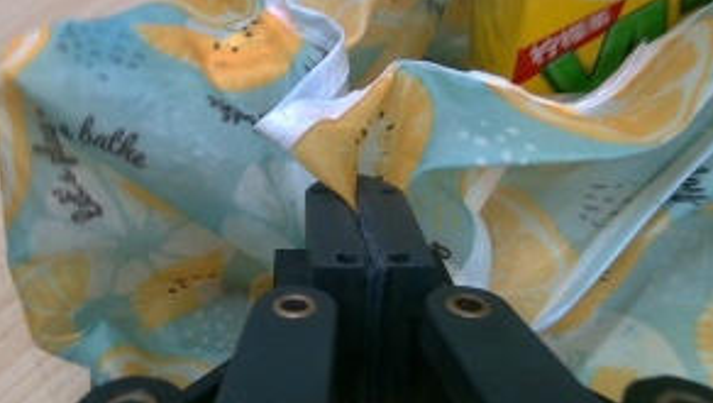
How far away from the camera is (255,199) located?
0.304 feet

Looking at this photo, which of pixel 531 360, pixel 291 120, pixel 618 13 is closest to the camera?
pixel 531 360

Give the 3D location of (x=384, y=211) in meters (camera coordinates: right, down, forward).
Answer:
(0.004, 0.002, 0.092)

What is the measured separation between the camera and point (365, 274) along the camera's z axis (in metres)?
0.079

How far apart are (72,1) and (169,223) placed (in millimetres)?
237

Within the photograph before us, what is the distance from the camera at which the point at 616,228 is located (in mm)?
115

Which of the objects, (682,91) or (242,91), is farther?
(682,91)

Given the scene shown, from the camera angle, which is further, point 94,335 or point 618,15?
point 618,15

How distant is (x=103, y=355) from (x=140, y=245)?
0.024 metres

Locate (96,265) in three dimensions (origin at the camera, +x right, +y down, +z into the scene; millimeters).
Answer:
(-46, 11, 90)

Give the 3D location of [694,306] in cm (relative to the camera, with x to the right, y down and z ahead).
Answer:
(6.5, 2.0, 11.1)

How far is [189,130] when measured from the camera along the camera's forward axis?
0.324ft

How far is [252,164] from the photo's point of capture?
9.0cm

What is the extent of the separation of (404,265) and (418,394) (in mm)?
19

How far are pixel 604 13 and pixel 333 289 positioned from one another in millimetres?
93

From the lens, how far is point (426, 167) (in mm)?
98

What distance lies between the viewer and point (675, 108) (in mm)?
123

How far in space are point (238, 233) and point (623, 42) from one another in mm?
101

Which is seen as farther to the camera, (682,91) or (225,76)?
(682,91)

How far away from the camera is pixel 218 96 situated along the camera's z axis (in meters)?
0.090

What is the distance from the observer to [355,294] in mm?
79

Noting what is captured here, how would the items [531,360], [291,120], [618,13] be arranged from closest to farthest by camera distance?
[531,360] < [291,120] < [618,13]
